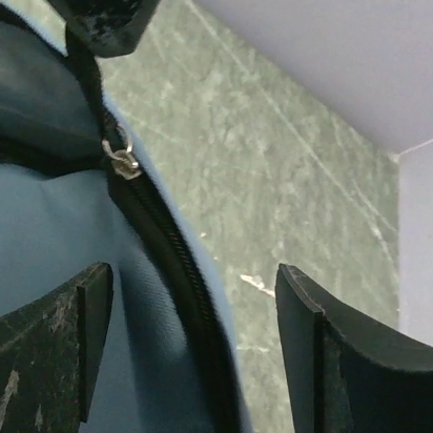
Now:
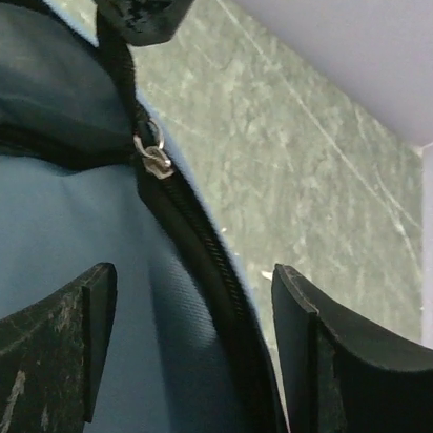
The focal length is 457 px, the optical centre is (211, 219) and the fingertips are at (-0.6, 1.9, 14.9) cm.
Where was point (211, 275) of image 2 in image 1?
[180, 279]
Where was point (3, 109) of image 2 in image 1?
out of view
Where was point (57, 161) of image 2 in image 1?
[37, 167]
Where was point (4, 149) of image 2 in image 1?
out of view
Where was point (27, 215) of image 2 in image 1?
[8, 220]
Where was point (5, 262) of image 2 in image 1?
out of view
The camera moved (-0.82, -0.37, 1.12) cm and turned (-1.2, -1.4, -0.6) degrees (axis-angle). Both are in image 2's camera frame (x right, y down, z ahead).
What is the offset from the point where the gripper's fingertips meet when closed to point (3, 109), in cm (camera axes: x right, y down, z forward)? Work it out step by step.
Same point in image 1: out of view, so can't triangulate
Depth by eye: about 19.6 cm
Right of the camera = (x - centre x) * depth / focal length = (3 - 211) * 19.6 / 457 = -8.9 cm
Down from the camera = (y - centre y) * depth / focal length = (109 - 219) * 19.6 / 457 = -4.7 cm
From the fingertips = (right, down, depth) - fingertips = (-8.9, -4.7, 19.6) - (-0.6, 1.9, 14.9) = (-8.3, -6.6, 4.7) cm
Between the fingers? no
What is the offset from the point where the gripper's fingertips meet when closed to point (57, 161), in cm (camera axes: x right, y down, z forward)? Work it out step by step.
Same point in image 1: (37, 167)
Lens distortion: small
Without the rotation = (37, 167) rotated by (1.2, 1.4, 0.6) degrees = (50, 156)
Shift in x = 50 - 57 = -7 px, too small to triangulate
Depth by eye: about 20.5 cm
Right of the camera = (x - centre x) * depth / focal length = (57 - 211) * 20.5 / 457 = -6.9 cm
Down from the camera = (y - centre y) * depth / focal length = (161 - 219) * 20.5 / 457 = -2.6 cm
From the fingertips = (right, down, depth) - fingertips = (-6.9, -2.6, 20.5) - (-0.6, 1.9, 14.9) = (-6.3, -4.5, 5.6) cm
Between the fingers? no
